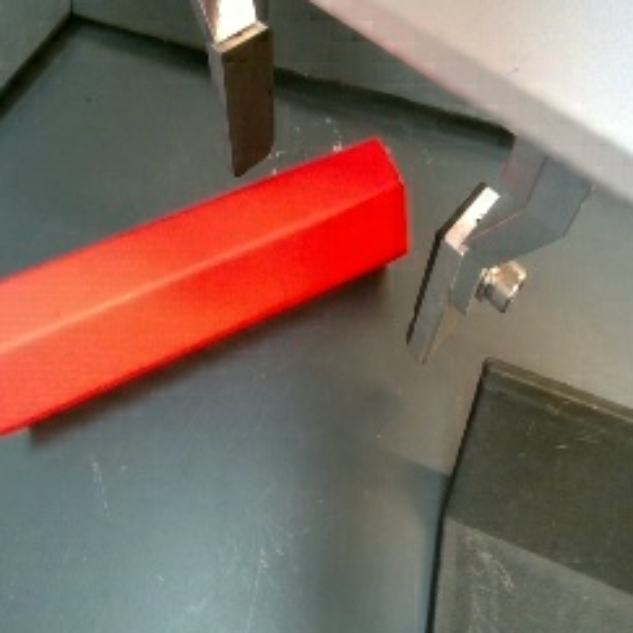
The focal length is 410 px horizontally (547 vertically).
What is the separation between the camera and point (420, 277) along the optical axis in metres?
0.179

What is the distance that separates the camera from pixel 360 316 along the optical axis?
17.0 centimetres

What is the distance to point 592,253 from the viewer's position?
18.6 centimetres

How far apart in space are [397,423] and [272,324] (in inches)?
2.25

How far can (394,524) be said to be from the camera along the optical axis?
0.137 metres

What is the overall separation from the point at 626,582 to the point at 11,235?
0.835 feet

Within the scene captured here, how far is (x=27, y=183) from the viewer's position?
7.64 inches

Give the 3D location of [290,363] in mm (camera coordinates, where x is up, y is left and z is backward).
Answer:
(-14, 10, -160)

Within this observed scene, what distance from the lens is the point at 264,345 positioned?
0.163 meters

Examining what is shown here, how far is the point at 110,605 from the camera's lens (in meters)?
0.124

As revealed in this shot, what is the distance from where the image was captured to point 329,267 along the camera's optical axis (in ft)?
0.488

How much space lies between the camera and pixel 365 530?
136mm

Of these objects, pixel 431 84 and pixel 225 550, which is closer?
pixel 225 550

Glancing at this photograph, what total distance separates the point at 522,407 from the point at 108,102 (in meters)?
0.230

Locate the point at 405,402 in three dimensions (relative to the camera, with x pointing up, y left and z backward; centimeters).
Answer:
(-2.4, -3.3, -15.5)

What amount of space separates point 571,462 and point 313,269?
91 mm

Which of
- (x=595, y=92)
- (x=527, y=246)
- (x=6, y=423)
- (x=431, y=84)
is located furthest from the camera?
(x=431, y=84)

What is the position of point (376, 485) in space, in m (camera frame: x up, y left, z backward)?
(-0.044, -0.021, -0.142)

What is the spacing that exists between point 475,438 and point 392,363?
0.143ft

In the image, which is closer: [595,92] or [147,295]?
[595,92]

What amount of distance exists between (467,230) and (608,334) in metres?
0.099

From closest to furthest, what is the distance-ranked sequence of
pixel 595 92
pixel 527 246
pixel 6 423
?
pixel 595 92 < pixel 527 246 < pixel 6 423

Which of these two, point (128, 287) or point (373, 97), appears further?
point (373, 97)
